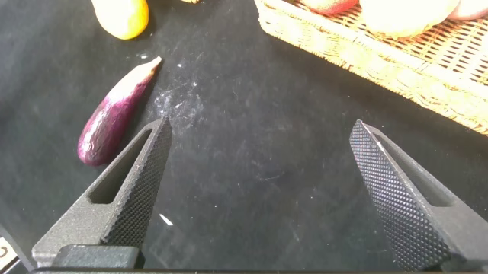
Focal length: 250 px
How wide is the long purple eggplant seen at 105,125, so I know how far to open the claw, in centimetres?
4.0 cm

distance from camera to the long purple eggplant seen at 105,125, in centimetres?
32.2 cm

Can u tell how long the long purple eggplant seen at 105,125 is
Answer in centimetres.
14.3 cm

